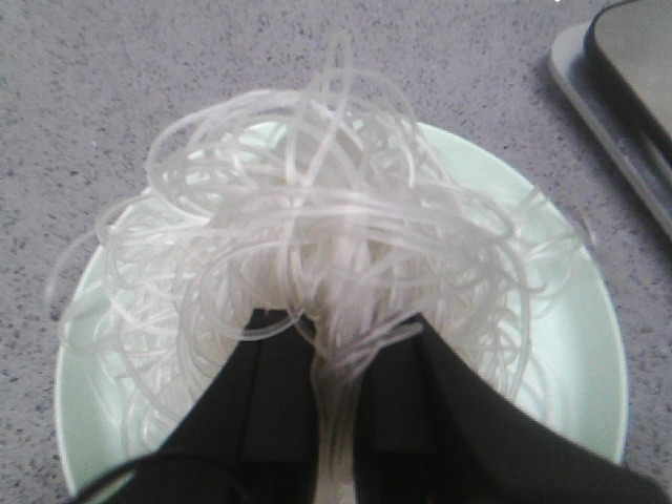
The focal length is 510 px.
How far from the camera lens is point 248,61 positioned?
25.5 cm

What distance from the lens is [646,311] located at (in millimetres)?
192

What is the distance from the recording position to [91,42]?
0.263 metres

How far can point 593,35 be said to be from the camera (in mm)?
205

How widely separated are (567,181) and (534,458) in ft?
0.575

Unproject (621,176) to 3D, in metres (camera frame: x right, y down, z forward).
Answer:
(0.119, -0.022, 0.218)

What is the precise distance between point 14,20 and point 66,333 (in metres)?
0.192

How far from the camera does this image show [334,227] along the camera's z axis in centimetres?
11.2

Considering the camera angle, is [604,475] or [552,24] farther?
[552,24]

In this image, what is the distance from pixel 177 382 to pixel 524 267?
124 mm

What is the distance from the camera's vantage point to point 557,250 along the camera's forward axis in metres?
0.185

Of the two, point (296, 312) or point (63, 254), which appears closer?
point (296, 312)

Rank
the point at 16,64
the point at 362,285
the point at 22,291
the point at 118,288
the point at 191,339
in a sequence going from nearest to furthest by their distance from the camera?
1. the point at 362,285
2. the point at 191,339
3. the point at 118,288
4. the point at 22,291
5. the point at 16,64

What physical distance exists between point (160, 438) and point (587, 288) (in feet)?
0.489

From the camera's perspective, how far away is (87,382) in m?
0.169

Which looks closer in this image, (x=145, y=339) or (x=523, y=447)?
(x=523, y=447)

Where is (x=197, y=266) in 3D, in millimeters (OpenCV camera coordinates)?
(-40, 11, 150)

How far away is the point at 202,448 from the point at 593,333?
144mm

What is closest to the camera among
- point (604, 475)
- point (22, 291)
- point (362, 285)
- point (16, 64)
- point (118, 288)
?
point (604, 475)

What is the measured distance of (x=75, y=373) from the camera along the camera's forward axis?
0.553 ft

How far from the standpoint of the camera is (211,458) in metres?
0.070

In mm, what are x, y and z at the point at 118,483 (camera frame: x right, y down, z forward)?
(-61, 71, 144)

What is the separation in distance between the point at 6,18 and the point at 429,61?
8.75 inches
